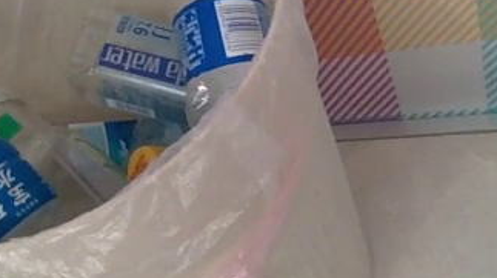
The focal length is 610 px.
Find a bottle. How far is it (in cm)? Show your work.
Position in the image: (128, 68)
Edge pixels: (124, 111), (144, 19)
Size in pixels = sqrt((144 - 124)^2 + (111 - 19)^2) = 94 px
Actual size ≈ 6.1 cm
Distance = focal length * actual size / size in pixels = 610 * 6.1 / 94 = 39.6 cm
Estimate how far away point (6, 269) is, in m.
0.264
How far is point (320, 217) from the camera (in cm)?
38.0
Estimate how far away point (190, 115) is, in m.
0.344
